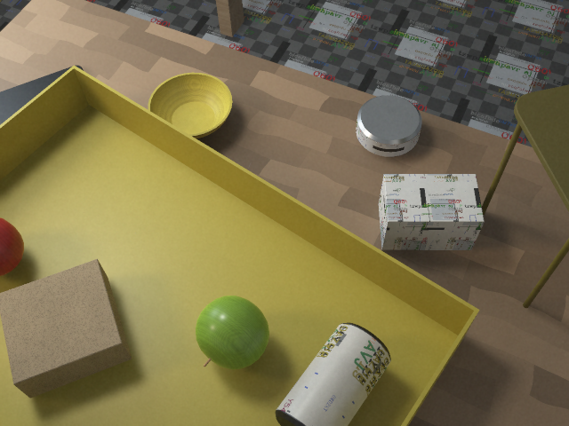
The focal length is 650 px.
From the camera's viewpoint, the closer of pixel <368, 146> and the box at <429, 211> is the box at <429, 211>.
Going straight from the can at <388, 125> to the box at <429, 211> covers 16.0 centimetres.
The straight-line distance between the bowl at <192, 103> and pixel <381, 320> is 41.0 centimetres.
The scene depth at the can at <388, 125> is 85.5 centimetres.
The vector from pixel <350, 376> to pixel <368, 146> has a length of 33.6 centimetres.
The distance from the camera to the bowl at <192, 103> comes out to 92.5 centimetres.
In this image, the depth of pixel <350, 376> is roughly 64.6 centimetres.
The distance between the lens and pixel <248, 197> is 81.8 centimetres.
